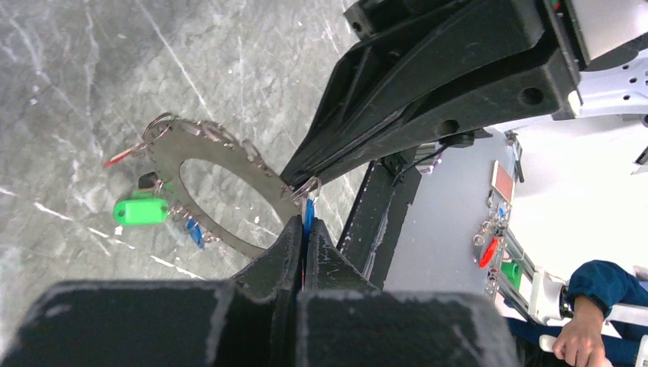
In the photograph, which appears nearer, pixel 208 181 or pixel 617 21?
pixel 617 21

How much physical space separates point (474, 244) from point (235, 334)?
83.3 cm

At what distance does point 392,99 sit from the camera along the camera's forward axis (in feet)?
0.46

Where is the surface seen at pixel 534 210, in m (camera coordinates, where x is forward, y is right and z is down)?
(1.132, 0.731, 0.087)

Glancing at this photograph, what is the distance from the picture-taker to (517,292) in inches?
35.26

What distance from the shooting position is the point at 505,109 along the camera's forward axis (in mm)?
129

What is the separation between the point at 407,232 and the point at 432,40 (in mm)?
501

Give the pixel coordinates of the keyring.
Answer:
(172, 142)

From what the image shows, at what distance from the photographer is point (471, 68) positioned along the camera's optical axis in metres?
0.12

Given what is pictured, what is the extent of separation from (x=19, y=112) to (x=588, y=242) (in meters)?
1.46

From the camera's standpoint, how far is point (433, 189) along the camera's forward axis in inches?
25.81

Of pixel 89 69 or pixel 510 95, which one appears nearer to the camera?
pixel 510 95

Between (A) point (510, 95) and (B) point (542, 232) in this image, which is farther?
(B) point (542, 232)

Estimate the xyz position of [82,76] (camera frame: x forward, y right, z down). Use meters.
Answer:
(0.281, -0.207, -0.094)

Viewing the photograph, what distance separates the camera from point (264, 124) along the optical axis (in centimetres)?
40.2

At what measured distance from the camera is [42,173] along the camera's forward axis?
0.26 metres

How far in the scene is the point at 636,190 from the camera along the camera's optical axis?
0.95 metres

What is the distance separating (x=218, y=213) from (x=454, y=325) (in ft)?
1.15
